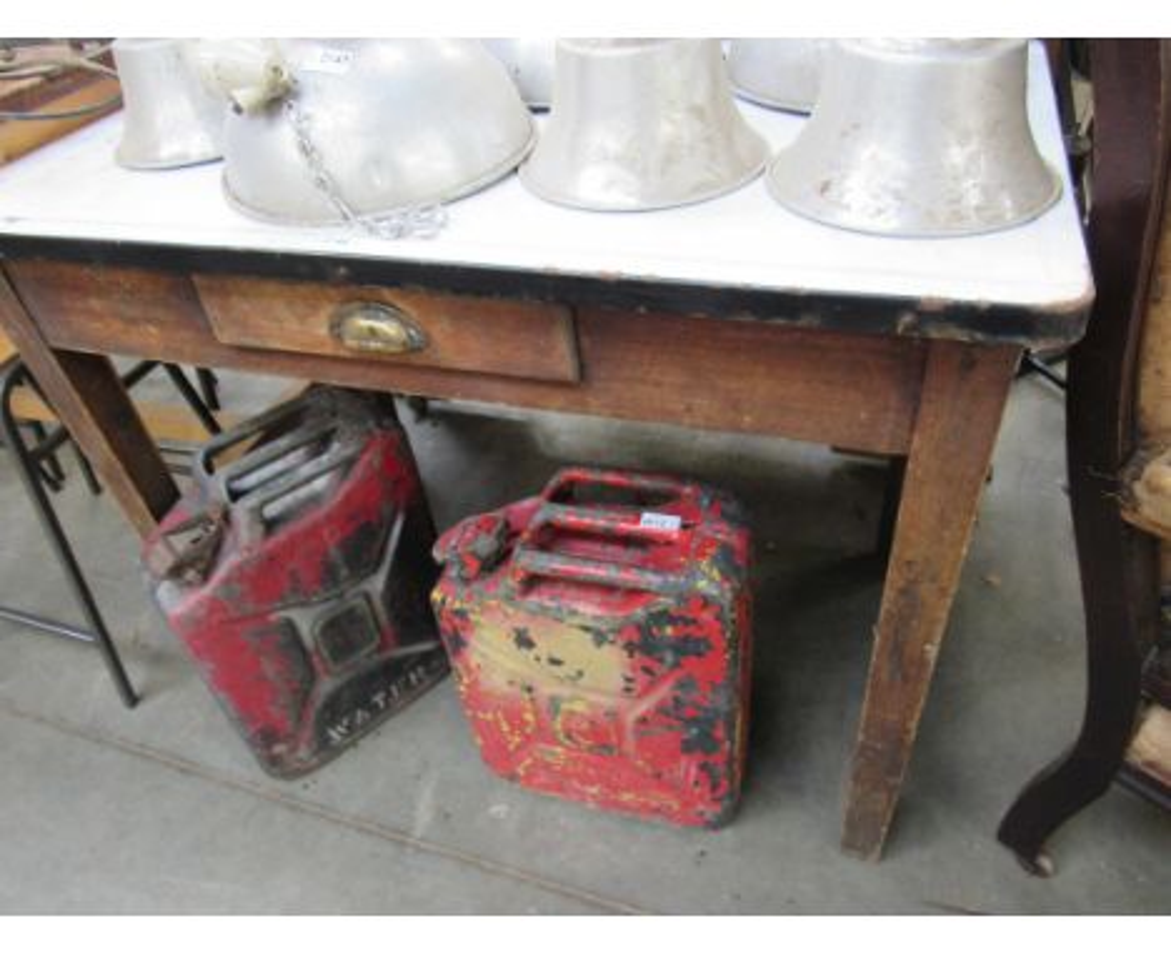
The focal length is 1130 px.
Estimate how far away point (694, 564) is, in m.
1.304
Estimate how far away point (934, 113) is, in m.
0.989
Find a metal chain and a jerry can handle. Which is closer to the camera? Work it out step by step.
Metal chain: pixel (331, 191), depth ≈ 115.8 cm
Jerry can handle: pixel (589, 571), depth ≈ 132.1 cm
Comparison: 115.8 < 132.1
Answer: metal chain
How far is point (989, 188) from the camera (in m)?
1.018
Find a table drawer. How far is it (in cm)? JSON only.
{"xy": [394, 326], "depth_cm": 117.2}
